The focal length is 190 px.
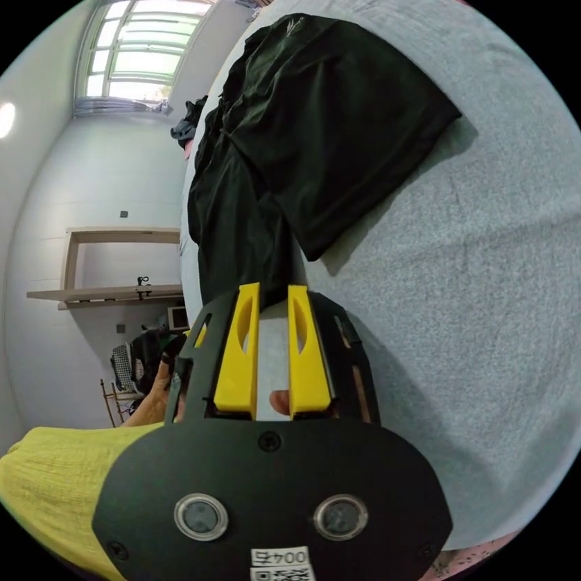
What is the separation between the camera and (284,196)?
27.6cm

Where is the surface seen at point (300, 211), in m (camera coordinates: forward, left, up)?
(0.247, -0.015, 0.104)

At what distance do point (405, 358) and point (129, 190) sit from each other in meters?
5.282

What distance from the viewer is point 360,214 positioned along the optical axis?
7.93 inches

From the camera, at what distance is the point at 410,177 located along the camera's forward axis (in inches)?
6.13

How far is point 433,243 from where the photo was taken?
0.487 ft

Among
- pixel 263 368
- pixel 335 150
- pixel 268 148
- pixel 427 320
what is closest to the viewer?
pixel 427 320

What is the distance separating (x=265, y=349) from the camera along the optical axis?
360 mm

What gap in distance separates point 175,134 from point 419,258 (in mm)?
4102

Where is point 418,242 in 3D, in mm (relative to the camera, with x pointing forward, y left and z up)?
(160, -121, 45)

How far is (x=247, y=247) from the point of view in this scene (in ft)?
1.287

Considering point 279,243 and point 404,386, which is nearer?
point 404,386

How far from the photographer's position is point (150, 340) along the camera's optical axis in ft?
8.560

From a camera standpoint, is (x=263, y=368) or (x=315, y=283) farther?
(x=263, y=368)

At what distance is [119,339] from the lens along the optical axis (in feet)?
9.372

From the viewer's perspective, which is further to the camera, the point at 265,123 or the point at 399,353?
the point at 265,123

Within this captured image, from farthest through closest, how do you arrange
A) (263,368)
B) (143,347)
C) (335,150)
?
(143,347) > (263,368) > (335,150)

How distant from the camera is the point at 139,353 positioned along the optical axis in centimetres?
251.6

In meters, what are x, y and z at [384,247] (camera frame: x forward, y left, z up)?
(0.187, -0.098, 0.045)

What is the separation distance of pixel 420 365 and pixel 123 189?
535.6 cm

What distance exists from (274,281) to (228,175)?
386 mm

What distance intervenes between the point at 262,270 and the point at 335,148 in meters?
0.223

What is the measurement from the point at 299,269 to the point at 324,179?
12.8 centimetres
